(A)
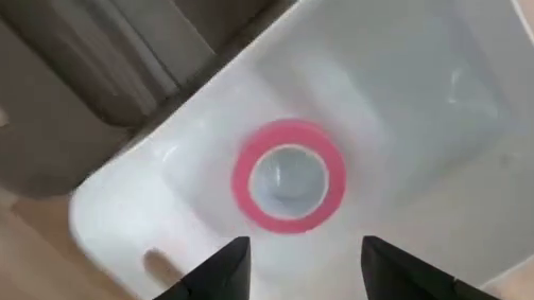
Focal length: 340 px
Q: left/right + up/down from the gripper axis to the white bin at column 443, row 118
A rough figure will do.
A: 8 cm right, then 3 cm up
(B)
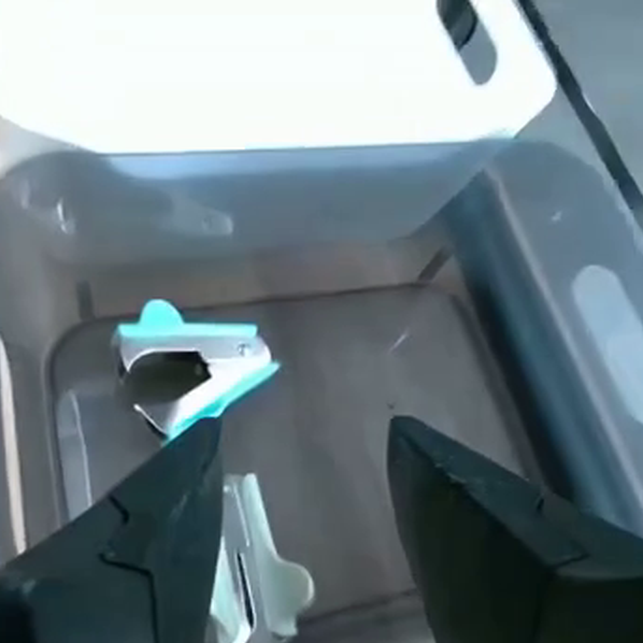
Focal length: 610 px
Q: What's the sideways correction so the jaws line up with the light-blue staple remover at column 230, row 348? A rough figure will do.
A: 2 cm left
